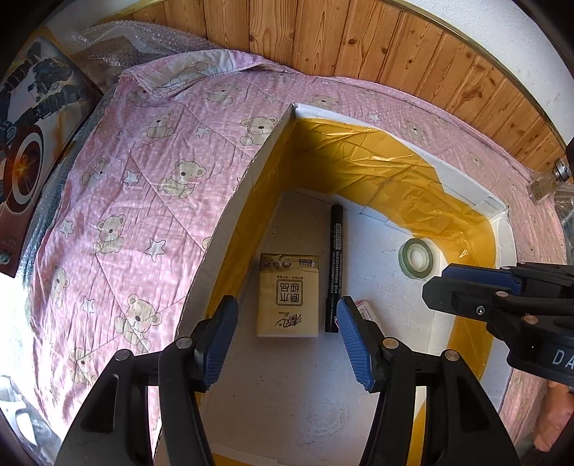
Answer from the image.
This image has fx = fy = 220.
| sensor-to-pixel (231, 178) distance | 25.5 cm |
| sensor-to-pixel (382, 324) distance | 20.4 cm |
| farther from viewpoint pixel (193, 210) vs pixel (148, 334) | pixel (193, 210) |
